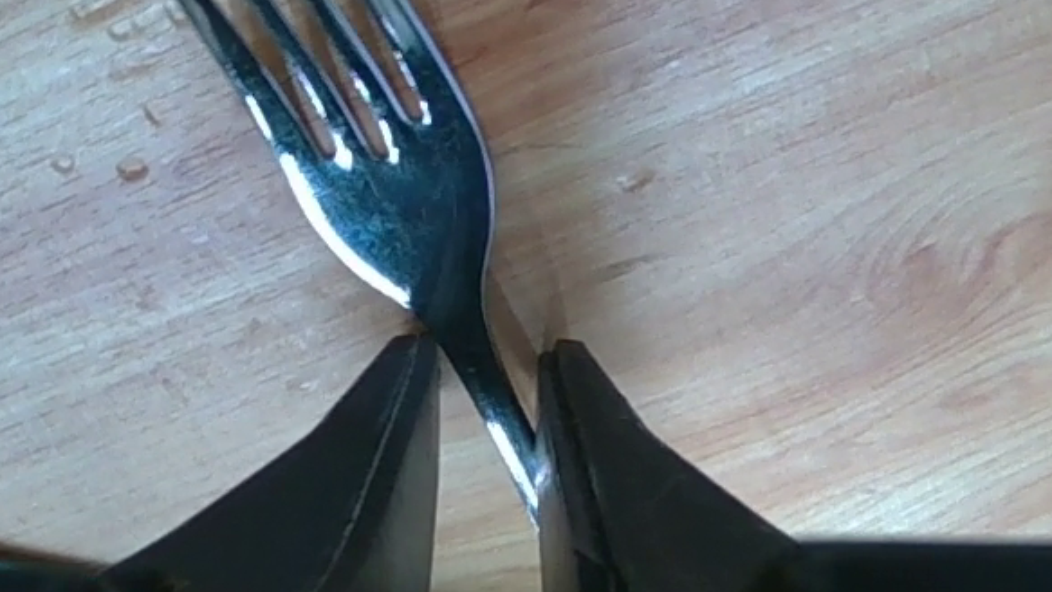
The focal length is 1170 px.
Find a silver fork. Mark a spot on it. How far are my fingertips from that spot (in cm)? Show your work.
Where the fingertips would meet: pixel (482, 361), depth ≈ 14.9 cm
Silver fork: pixel (385, 161), depth ≈ 13.8 cm
Forward = object depth − fingertip depth = 13.8 − 14.9 = -1.1 cm
Right of the fingertips ≈ -1.1 cm
Down from the fingertips ≈ -2.5 cm
Straight-line distance = √(forward² + right² + down²) = √((-1.1)² + (-1.1)² + (-2.5)²) = 2.9 cm
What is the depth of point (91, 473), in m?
0.16
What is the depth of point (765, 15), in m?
0.13
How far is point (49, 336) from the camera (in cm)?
14.9
